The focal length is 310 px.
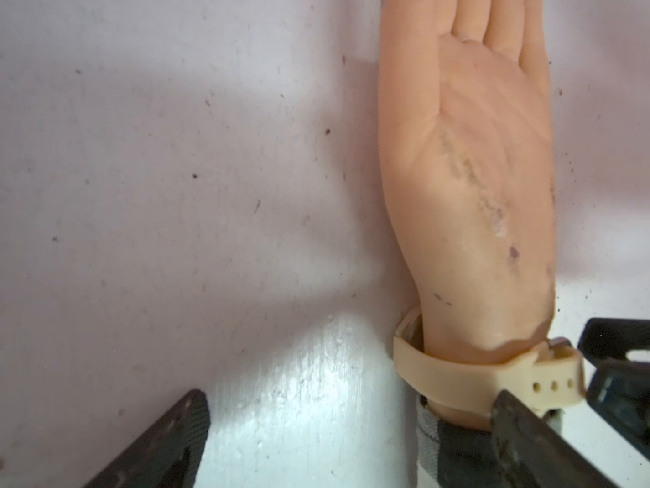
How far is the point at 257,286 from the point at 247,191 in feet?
0.096

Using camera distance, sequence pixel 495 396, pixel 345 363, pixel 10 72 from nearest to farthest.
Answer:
1. pixel 10 72
2. pixel 495 396
3. pixel 345 363

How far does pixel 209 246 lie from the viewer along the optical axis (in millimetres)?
95

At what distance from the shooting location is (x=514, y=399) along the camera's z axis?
86mm

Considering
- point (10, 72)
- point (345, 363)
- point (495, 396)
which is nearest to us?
point (10, 72)

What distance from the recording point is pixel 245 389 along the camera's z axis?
0.107 m

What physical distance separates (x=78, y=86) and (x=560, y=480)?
0.456 feet

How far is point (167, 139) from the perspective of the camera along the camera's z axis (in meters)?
0.086

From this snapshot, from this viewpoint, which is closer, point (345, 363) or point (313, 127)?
point (313, 127)

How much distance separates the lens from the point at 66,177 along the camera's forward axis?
0.079 m

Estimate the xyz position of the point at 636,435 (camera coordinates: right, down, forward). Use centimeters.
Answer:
(10.5, 6.0, 9.8)

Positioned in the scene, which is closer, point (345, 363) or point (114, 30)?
point (114, 30)

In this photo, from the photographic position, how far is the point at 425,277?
0.340 feet

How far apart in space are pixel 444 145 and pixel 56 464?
0.133m

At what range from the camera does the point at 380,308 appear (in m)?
0.126

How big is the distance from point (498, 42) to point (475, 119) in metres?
0.033

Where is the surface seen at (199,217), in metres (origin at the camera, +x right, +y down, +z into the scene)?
(-0.037, -0.007, 0.093)

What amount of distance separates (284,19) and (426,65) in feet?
0.149

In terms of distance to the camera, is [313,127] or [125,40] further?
[313,127]

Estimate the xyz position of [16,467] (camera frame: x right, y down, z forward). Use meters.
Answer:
(-0.078, 0.053, 0.084)

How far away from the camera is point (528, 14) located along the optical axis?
0.107m

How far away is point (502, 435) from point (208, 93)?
0.410 feet

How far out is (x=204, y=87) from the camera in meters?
0.088
